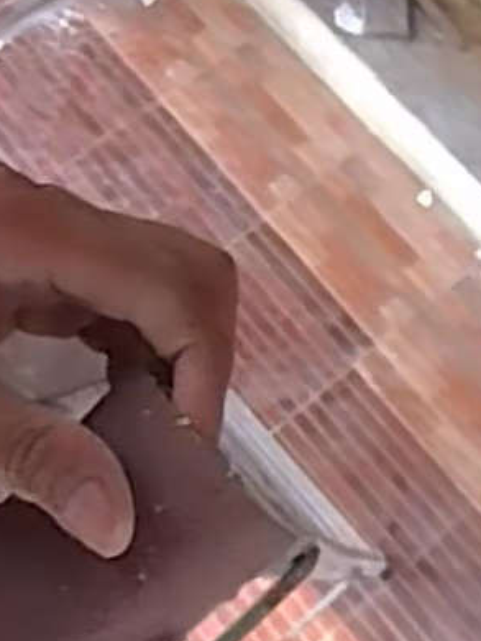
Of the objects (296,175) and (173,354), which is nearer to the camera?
(173,354)

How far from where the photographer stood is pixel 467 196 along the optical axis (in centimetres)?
264.3

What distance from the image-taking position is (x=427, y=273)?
2.686 m

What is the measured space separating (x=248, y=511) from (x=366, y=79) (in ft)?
8.187

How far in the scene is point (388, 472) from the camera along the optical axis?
2.507m

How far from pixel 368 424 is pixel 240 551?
2338 millimetres

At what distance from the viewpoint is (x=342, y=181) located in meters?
2.762

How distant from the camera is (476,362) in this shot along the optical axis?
263.9 centimetres

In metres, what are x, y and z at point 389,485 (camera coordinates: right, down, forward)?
(0.313, 0.344, 2.490)

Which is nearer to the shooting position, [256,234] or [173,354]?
[173,354]

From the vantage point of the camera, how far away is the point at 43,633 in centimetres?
25.2

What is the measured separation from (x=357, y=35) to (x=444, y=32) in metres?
0.250

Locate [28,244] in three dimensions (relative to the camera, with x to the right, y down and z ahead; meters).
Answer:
(-0.048, -0.017, 0.258)

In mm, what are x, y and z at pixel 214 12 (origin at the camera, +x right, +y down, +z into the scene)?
(-66, -781, 2886)

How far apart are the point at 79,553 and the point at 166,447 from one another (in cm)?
3.0

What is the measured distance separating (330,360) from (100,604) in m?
2.349

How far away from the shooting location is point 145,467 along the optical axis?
25.3cm

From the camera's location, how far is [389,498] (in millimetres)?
2481

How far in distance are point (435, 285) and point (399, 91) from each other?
17.91 inches

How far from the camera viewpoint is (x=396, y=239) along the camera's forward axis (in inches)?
106.88
